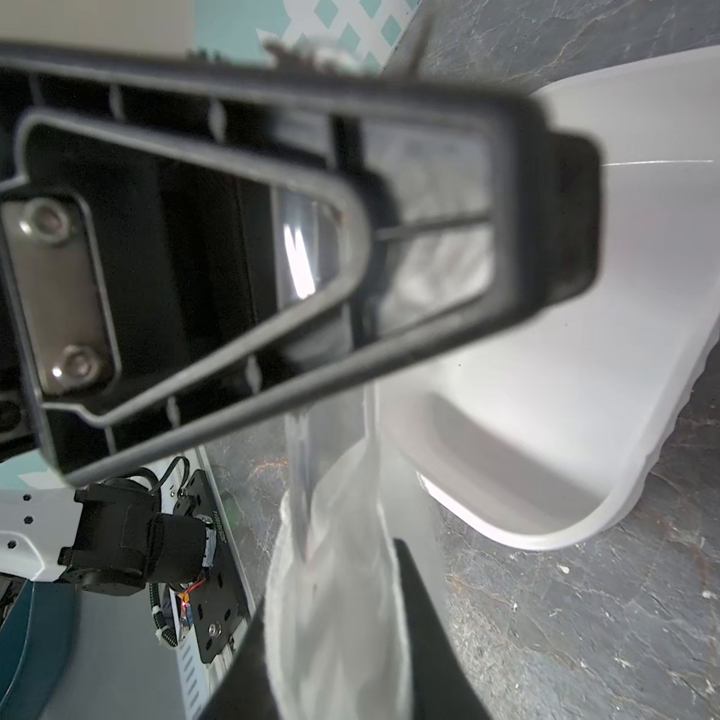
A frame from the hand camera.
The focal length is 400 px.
(1) In this image, is the white tray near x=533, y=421 less than 0.1 metres from the tips of the fingers? Reply YES or NO.
Solution: NO
